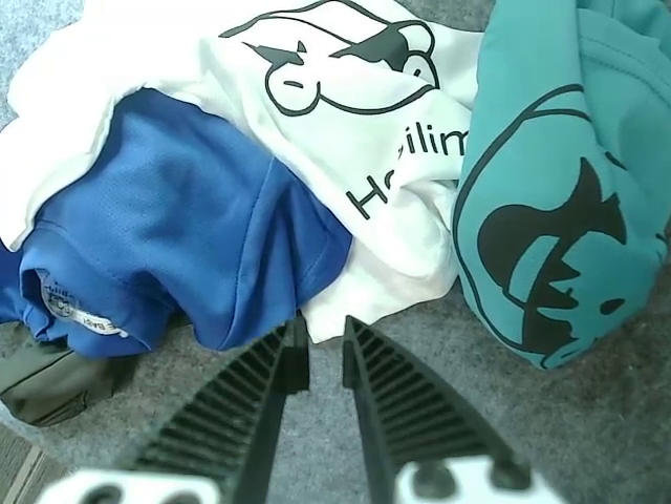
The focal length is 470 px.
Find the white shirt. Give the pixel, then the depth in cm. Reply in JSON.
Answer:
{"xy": [346, 93], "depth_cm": 23.4}

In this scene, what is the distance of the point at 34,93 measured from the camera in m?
0.21

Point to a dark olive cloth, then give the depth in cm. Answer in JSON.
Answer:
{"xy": [42, 383], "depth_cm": 25.3}

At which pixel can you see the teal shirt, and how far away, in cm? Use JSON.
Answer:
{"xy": [566, 177], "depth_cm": 17.3}

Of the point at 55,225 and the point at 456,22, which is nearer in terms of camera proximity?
the point at 55,225

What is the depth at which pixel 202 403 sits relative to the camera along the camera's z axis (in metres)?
0.10

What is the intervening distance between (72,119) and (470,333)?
0.22 metres

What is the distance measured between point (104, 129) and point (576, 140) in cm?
18.2

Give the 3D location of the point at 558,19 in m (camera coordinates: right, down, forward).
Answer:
(0.087, -0.090, 0.183)

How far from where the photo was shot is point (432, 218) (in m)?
0.23

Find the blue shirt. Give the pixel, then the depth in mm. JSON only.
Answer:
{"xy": [177, 232], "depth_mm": 211}

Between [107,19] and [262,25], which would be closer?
[107,19]

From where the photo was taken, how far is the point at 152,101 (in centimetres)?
20.5

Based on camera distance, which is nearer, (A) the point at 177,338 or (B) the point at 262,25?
(B) the point at 262,25

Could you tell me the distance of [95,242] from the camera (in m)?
0.20

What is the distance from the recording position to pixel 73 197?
19.7 cm

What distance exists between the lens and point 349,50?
239mm

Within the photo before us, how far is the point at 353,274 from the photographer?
0.26m

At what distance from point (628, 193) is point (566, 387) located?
0.394 ft

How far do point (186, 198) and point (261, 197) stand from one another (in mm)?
34

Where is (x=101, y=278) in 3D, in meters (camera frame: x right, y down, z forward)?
(-0.097, 0.011, 0.198)
